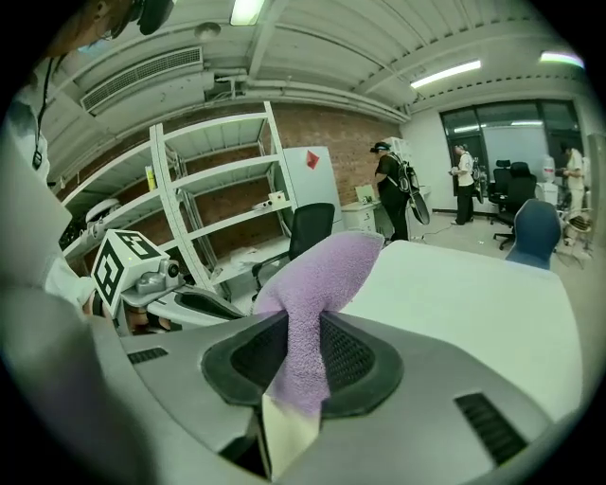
The spot at column 370, row 169: more than 110 centimetres from the lens or not?
yes
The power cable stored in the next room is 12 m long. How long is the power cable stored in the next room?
The power cable is 12 m long.
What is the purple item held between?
The gripper's two black fingers
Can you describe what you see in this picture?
A gripper holds a soft purple cloth-like item near a white table, in a room with metal shelves, office chairs, a brick wall and a few people standing in the background.
Work out how far the spot at column 319, row 320 is from the camera's viewpoint. In centimetres, please. Tell me briefly.
It's 10 centimetres away.
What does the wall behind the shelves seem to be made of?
Brick
Camera distance of the cloth at pixel column 316, row 275 (centimetres)? Tell me briefly.
Close to 11 centimetres.
